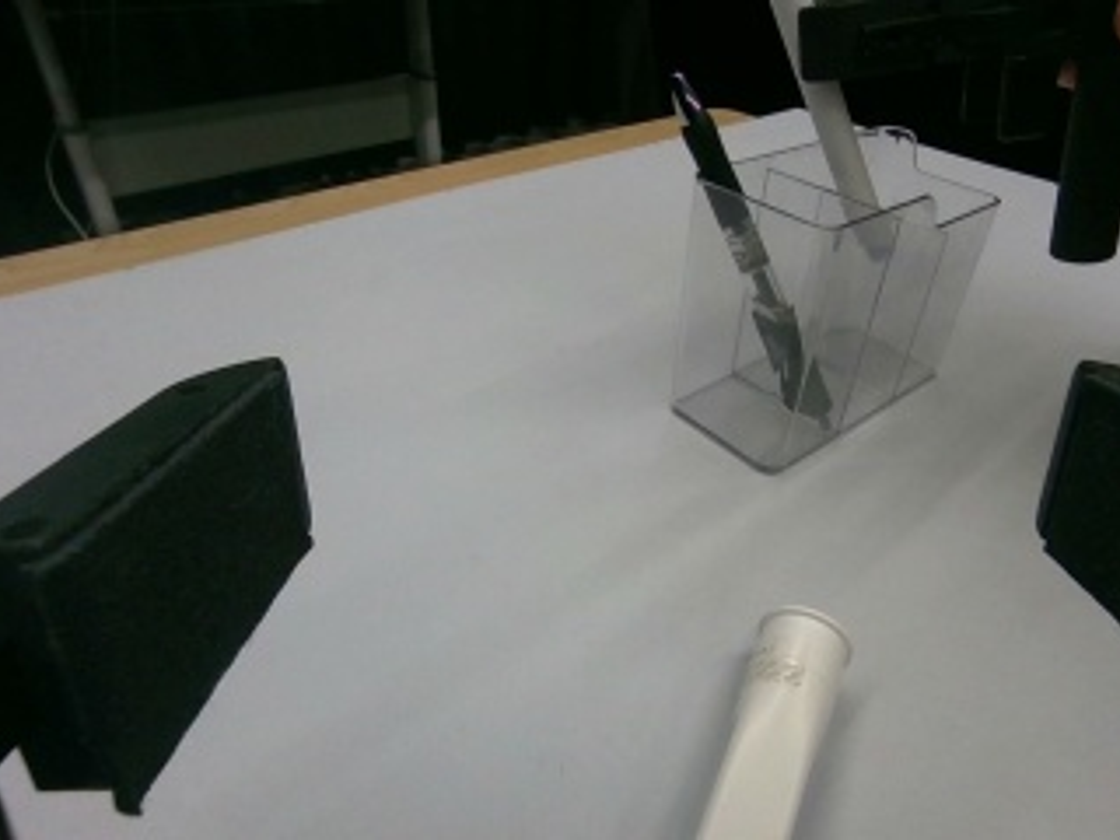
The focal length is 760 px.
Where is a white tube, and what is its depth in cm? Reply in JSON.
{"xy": [803, 649], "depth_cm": 20.3}
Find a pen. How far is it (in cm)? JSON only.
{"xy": [806, 397], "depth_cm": 28.1}
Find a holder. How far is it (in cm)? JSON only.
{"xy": [827, 285], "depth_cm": 25.2}
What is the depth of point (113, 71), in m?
1.530
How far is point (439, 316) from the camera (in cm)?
38.3
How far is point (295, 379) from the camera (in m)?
0.334
